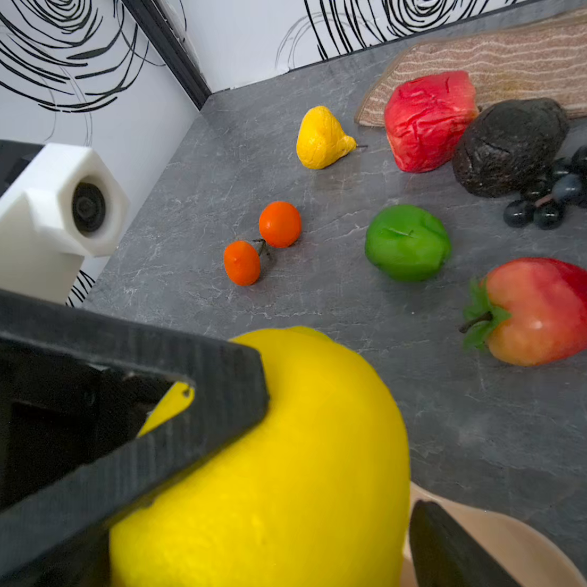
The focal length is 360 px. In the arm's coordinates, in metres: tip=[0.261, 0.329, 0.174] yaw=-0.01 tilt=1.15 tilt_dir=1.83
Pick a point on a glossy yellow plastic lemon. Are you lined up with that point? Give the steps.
Glossy yellow plastic lemon: pixel (271, 497)
Where the gripper would land, going straight down: (269, 519)
Error right in the picture ≈ 0.018 m
Error up in the picture ≈ -0.001 m
Picture right, in the arm's axes = (cos(yaw), sin(yaw)) = (cos(-0.01), sin(-0.01)) = (1.000, -0.010)
Picture up, in the arm's axes = (-sin(yaw), cos(yaw)) = (0.010, 1.000)
Move = error right × picture right + error up × picture up = 0.018 × (1.000, -0.010) + (-0.001) × (0.010, 1.000) = (0.018, -0.001) m
Goal = tip + move = (0.261, 0.329) + (0.018, -0.001) = (0.279, 0.328) m
Length of the move = √(0.018² + (-0.001)²) = 0.018 m
Lined up (within 0.02 m)? 0.018 < 0.02, so yes
